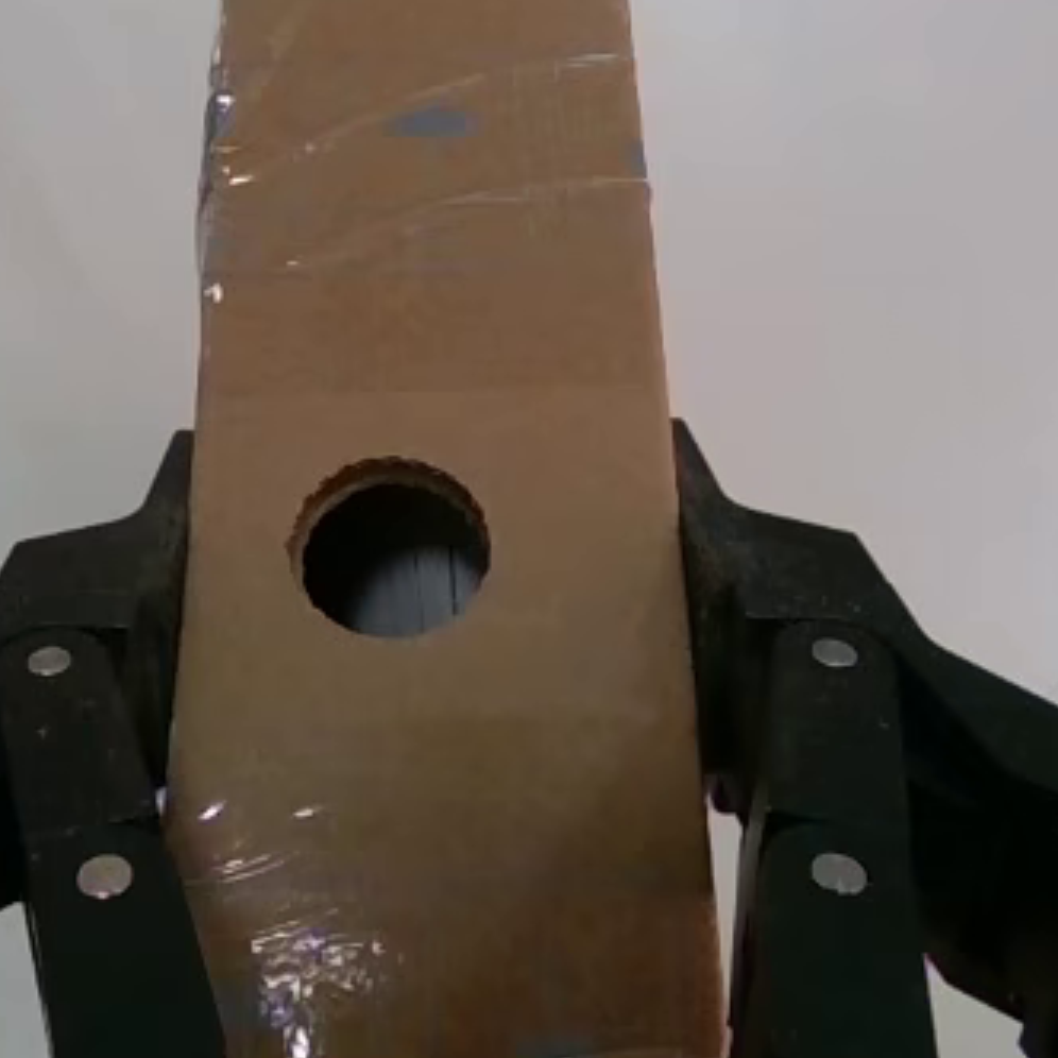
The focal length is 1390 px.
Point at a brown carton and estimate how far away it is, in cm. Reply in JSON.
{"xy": [434, 791], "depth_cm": 13.2}
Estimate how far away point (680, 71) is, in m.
0.462
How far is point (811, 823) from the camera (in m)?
0.099
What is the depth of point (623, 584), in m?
0.141
